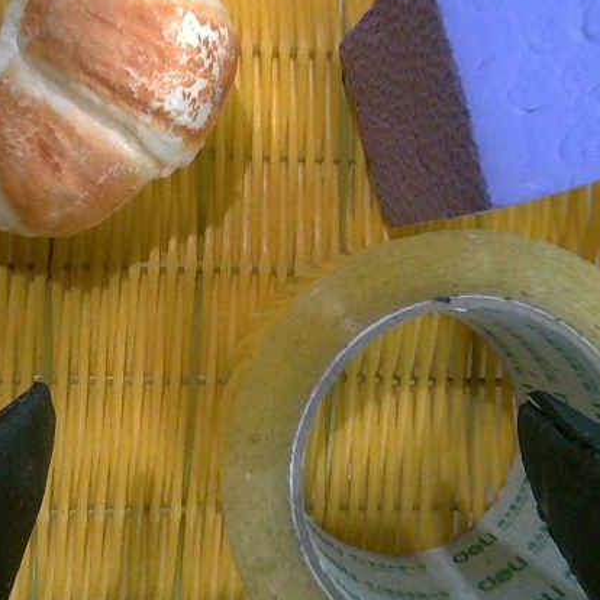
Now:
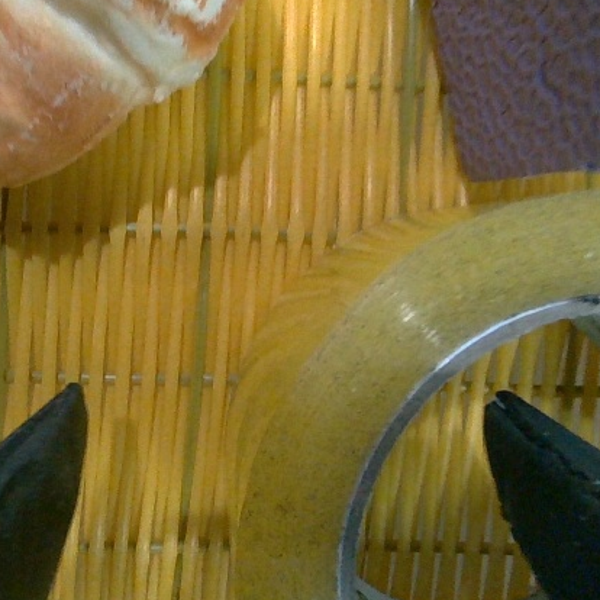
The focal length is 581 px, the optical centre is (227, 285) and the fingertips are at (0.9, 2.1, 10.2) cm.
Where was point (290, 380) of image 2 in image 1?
[255, 356]
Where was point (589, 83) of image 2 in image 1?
[440, 164]
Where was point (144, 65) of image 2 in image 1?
[157, 156]
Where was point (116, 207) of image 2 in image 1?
[133, 251]
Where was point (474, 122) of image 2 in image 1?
[387, 185]
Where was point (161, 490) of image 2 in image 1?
[168, 465]
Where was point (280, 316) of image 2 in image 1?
[254, 328]
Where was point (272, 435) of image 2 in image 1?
[244, 391]
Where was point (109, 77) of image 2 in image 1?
[134, 164]
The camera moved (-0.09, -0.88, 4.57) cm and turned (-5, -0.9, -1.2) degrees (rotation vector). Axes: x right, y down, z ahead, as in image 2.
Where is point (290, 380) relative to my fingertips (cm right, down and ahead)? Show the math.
Same point in image 1: (255, 356)
Lens distortion: small
Without the rotation = (255, 356) rotated by (5, 0.9, 1.2) degrees = (263, 306)
Shift in y = 306 − 380 = -74 px
Pixels from centre = 306 − 285 = 21 px
Depth = (focal length × move down − pixels from centre × move ahead) / shift = (581 × (-0.88) − 21 × 4.57) / (-74) = (-511.28 − 95.97) / (-74) = -607.25 / (-74) = 8.2 cm
Right of the camera = (x − centre x) × depth / focal length = (290 − 227) × 8.2 / 581 = 0.9 cm
Down from the camera = (y − centre y) × depth / focal length = (380 − 285) × 8.2 / 581 = 1.3 cm
From the fingertips = (right, down, depth) − fingertips = (0.9, 1.3, 8.2) − (0.9, 2.1, 10.2) = (0.0, -0.8, -2.0) cm
Would closing now pinch that exact spot? maybe
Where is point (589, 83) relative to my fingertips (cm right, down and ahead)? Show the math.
Same point in image 1: (440, 164)
Lens distortion: small
Without the rotation = (440, 164) rotated by (5, 0.9, 1.2) degrees = (458, 114)
Shift in x = 458 − 589 = -131 px
Pixels from centre = 458 − 227 = 231 px
Depth = (focal length × move right − pixels from centre × move ahead) / shift = (581 × (-0.09) − 231 × 4.57) / (-131) = (-52.29 − 1055.67) / (-131) = -1107.96 / (-131) = 8.5 cm
Right of the camera = (x − centre x) × depth / focal length = (589 − 227) × 8.5 / 581 = 5.3 cm
Down from the camera = (y − centre y) × depth / focal length = (83 − 285) × 8.5 / 581 = -3.0 cm
From the fingertips = (right, down, depth) − fingertips = (5.3, -3.0, 8.5) − (0.9, 2.1, 10.2) = (4.4, -5.1, -1.7) cm
Would closing now pinch that exact spot? no
